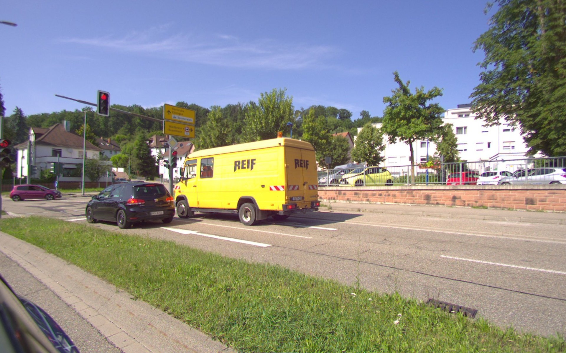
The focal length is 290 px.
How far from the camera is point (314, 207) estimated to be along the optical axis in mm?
9992

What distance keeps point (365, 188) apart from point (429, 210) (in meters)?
4.25

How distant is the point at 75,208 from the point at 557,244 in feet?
72.5

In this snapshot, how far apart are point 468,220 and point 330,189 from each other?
8.04m

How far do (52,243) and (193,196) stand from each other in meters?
5.44

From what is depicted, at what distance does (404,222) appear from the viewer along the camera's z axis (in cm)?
968

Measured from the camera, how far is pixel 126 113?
1742 centimetres

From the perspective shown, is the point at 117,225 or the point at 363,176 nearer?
the point at 117,225

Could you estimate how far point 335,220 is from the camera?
10.6 meters

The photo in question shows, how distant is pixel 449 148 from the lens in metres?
42.8

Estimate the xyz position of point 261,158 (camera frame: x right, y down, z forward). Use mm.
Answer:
(-547, -513, 9421)

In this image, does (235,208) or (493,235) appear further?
(235,208)

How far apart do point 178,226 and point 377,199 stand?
10.4 m

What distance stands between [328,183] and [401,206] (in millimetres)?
4671

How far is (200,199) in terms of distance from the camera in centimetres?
1120

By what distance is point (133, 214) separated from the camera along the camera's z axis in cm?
893

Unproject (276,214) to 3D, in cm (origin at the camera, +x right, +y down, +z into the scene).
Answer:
(-8, 136, 1057)

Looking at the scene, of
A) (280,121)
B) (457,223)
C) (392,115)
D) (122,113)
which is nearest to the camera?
(457,223)

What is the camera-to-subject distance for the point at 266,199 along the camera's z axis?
9234mm

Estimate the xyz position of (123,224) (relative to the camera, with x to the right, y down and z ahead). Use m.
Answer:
(-4.87, 1.49, 9.24)

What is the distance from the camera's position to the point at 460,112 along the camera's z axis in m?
51.8

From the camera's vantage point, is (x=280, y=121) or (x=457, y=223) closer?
(x=457, y=223)

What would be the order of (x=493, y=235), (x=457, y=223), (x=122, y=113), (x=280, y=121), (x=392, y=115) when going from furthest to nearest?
(x=280, y=121) > (x=122, y=113) > (x=392, y=115) > (x=457, y=223) > (x=493, y=235)
